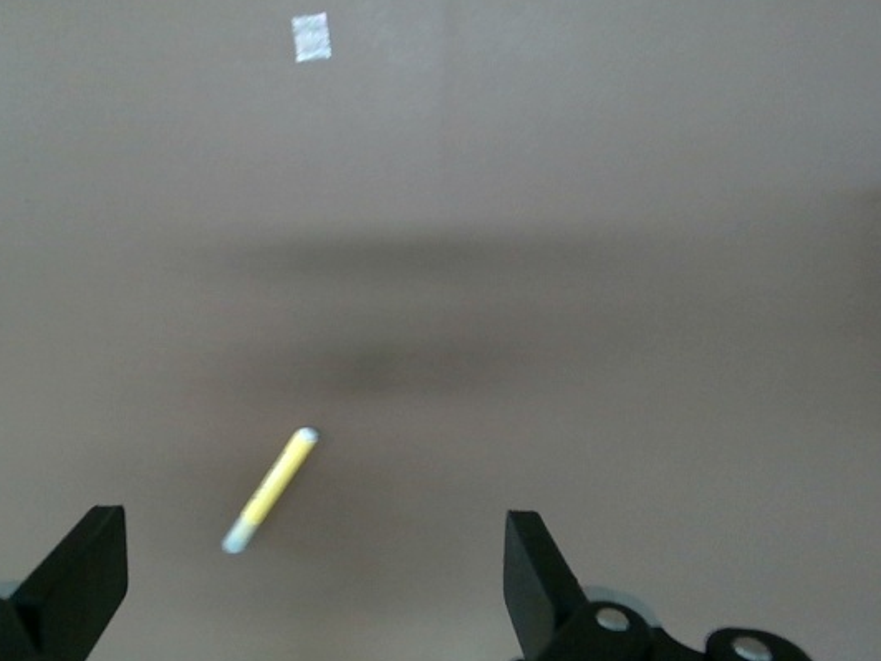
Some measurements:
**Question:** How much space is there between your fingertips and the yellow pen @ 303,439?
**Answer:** 35.7 cm

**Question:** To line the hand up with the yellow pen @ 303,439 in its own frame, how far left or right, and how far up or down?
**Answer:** left 3.4 cm, down 9.6 cm

